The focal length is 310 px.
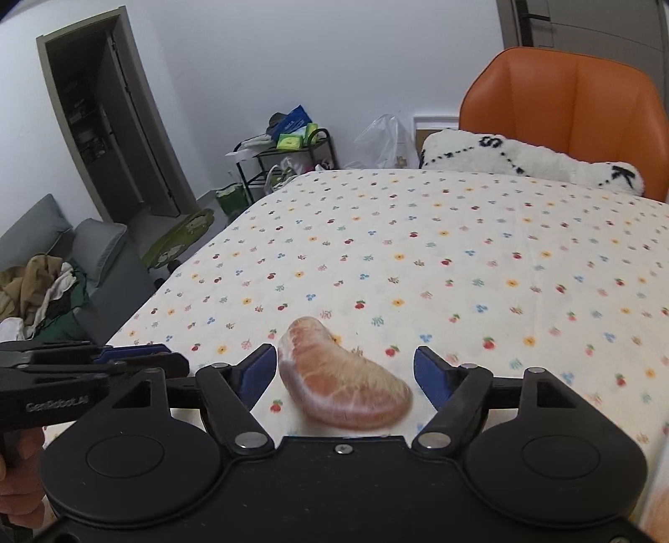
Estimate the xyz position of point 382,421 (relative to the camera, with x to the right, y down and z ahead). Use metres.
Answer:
(0.016, 0.061, 0.121)

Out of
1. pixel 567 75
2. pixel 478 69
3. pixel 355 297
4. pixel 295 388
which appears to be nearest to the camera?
pixel 295 388

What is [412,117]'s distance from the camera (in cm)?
141.0

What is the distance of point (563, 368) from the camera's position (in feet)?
0.44

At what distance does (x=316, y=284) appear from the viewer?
236mm

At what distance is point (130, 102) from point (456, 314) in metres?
2.89

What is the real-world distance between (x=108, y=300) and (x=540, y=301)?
1563 mm

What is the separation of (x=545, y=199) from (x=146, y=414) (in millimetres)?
339

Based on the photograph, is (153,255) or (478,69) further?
(153,255)

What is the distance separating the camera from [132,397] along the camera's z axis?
68 millimetres

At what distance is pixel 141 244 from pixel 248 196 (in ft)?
4.07

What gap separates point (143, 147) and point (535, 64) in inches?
109.85

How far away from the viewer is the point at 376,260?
24.1cm

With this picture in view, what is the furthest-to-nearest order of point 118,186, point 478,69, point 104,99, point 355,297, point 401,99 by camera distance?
point 118,186 > point 104,99 > point 401,99 > point 478,69 > point 355,297

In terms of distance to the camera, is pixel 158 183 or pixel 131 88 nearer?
pixel 131 88

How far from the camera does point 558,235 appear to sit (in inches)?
8.45

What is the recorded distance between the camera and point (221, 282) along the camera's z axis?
267 mm

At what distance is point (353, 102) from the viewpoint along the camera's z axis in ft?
4.93

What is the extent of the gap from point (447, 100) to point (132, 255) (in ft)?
5.54

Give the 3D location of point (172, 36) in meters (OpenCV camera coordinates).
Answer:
(-1.296, -1.814, 1.560)

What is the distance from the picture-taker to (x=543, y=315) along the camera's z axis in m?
0.16

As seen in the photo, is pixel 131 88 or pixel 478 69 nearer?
pixel 478 69

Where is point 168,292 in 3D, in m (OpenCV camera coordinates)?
(-0.175, 0.016, 0.276)
